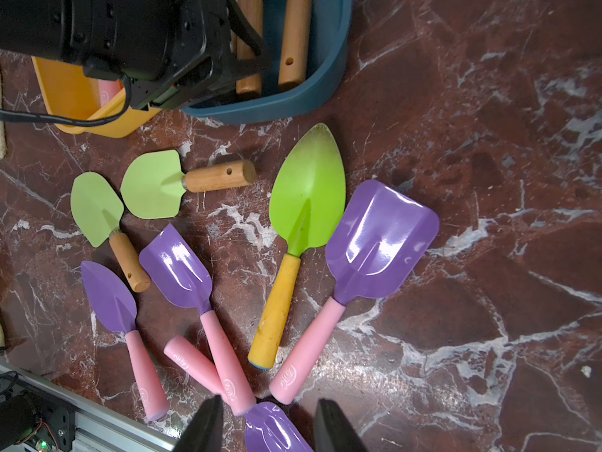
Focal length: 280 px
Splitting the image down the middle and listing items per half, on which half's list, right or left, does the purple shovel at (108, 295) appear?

Left

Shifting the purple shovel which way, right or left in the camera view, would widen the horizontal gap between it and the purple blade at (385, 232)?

Left

